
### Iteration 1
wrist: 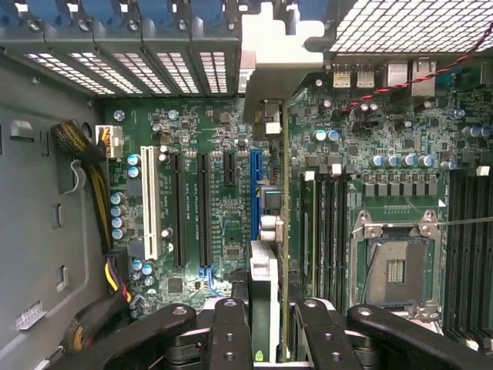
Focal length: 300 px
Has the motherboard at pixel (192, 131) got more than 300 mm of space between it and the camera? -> no
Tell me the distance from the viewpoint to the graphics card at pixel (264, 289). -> around 126 mm
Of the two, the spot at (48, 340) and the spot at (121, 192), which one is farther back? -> the spot at (121, 192)
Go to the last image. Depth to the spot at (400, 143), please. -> around 243 mm

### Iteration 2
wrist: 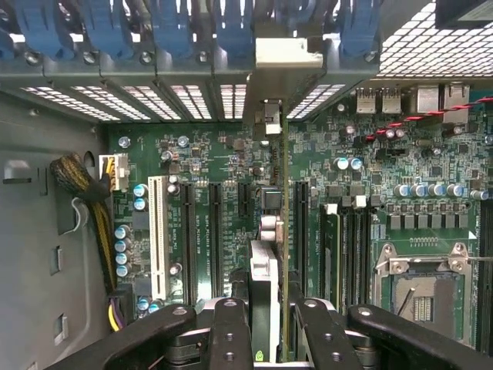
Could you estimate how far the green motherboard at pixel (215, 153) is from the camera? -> around 219 mm
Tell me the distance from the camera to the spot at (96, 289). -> around 206 mm
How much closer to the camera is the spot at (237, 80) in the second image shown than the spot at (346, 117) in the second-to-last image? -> 109 mm

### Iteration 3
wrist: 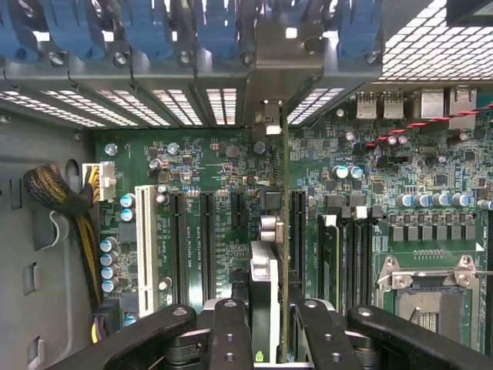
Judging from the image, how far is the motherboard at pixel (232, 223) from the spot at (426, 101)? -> around 144 mm

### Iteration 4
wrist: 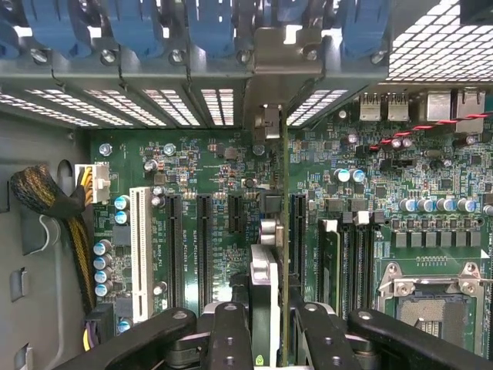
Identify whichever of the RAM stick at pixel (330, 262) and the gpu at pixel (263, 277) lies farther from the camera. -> the RAM stick
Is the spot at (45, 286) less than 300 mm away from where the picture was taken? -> yes
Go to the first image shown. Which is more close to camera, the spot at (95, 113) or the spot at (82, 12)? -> the spot at (82, 12)
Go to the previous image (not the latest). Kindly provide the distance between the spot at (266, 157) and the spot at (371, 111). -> around 74 mm
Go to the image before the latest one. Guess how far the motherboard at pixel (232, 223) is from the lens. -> around 205 mm
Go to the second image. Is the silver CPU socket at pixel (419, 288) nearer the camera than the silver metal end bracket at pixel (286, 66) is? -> no
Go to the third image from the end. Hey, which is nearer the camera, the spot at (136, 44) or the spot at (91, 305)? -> the spot at (136, 44)
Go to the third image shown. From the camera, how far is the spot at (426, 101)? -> around 183 mm
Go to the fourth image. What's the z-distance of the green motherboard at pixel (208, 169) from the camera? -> around 201 mm
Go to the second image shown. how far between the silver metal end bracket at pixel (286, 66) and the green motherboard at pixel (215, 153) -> around 122 mm
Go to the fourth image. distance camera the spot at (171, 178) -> around 200 mm
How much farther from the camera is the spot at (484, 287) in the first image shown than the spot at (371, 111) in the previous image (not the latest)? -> 59 mm
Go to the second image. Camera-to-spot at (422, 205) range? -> around 226 mm
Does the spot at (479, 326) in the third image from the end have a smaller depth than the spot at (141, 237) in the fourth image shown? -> no
